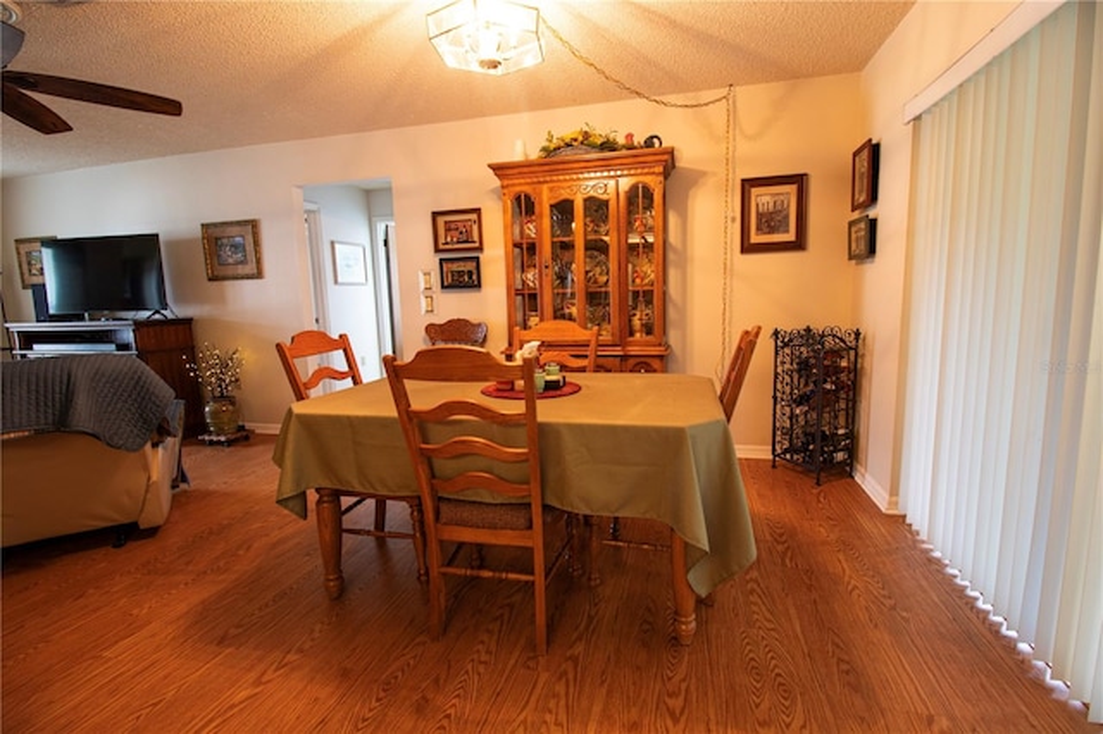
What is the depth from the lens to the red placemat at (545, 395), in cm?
192.6
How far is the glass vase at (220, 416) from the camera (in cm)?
419.1
